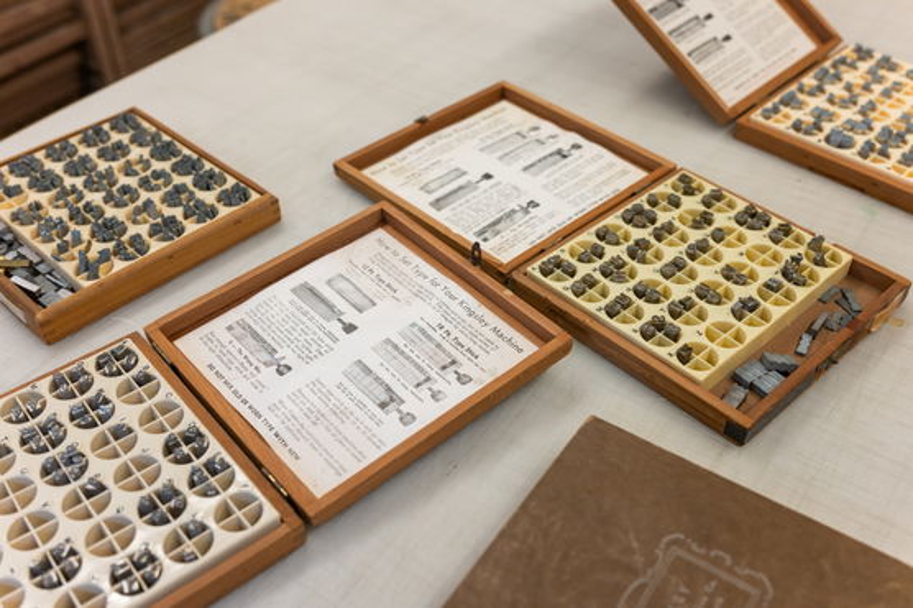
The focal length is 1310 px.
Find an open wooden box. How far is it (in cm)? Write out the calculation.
Pixel: (419, 439)
Endpoints: (179, 373), (557, 327)
Span in the image = sqrt((557 - 179)^2 + (373 - 327)^2) = 381 px
Real span: about 22.8 cm
Distance = focal length * real span / span in the image = 1310 * 22.8 / 381 = 78.4 cm
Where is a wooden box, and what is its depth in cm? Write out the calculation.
Pixel: (777, 339)
Endpoints: (514, 290), (879, 326)
Span in the image = sqrt((879 - 514)^2 + (326 - 290)^2) = 367 px
Real span: about 22.0 cm
Distance = focal length * real span / span in the image = 1310 * 22.0 / 367 = 78.5 cm
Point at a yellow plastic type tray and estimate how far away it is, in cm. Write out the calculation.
Pixel: (692, 271)
Endpoints: (531, 268), (839, 278)
Span in the image = sqrt((839 - 531)^2 + (278 - 268)^2) = 308 px
Real span: about 19.5 cm
Distance = focal length * real span / span in the image = 1310 * 19.5 / 308 = 82.9 cm
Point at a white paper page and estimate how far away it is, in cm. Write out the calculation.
Pixel: (352, 355)
Endpoints: (214, 385), (509, 326)
Span in the image = sqrt((509 - 214)^2 + (385 - 326)^2) = 301 px
Real span: about 18.0 cm
Distance = focal length * real span / span in the image = 1310 * 18.0 / 301 = 78.3 cm
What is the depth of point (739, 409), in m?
0.761
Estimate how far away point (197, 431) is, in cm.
73.1
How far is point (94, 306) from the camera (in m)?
0.826
